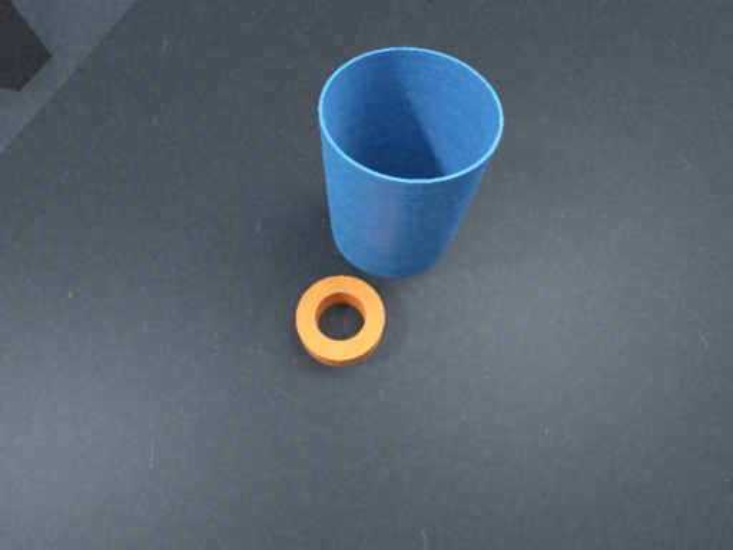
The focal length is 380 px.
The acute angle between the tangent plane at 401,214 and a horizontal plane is 90°.
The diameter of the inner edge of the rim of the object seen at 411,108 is 9 centimeters.
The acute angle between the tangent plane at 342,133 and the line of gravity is 0°.
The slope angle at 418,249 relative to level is 89°.
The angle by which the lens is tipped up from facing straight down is 25°.
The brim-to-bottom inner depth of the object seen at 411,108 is 10 centimeters.
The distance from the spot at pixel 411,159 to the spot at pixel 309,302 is 13 centimeters.
